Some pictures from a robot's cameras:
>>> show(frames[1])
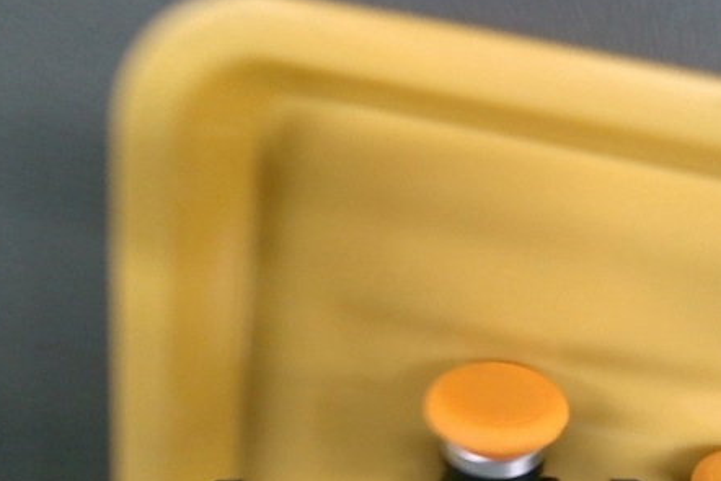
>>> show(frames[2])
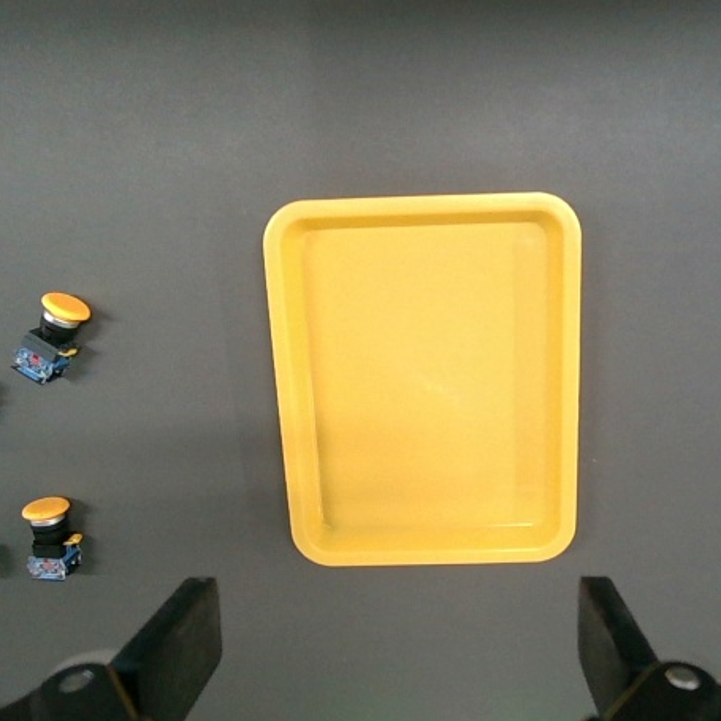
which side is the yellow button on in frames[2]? Left.
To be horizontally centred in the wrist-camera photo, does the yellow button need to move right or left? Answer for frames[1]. Left.
